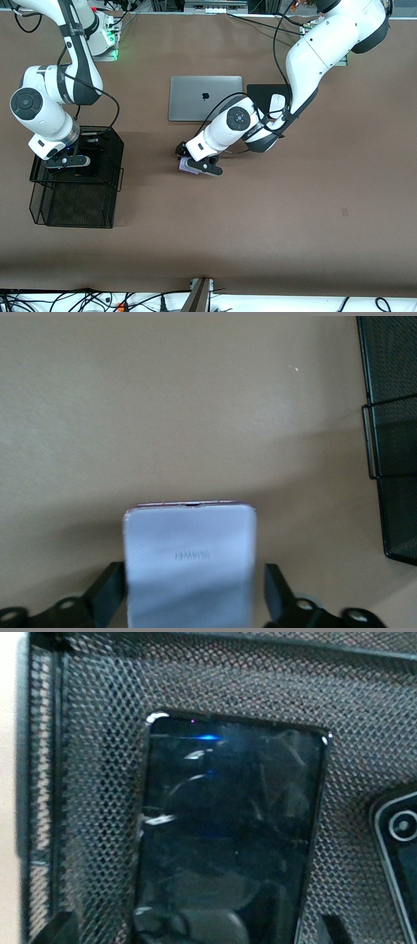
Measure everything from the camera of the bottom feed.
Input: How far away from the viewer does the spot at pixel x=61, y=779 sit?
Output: roughly 16.8 cm
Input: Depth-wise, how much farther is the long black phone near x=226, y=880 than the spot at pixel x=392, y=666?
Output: roughly 2.4 cm
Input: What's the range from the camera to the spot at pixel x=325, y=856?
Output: roughly 17.1 cm
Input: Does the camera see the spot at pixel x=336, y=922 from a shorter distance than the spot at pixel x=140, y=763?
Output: yes
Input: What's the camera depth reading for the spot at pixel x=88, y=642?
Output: roughly 15.1 cm
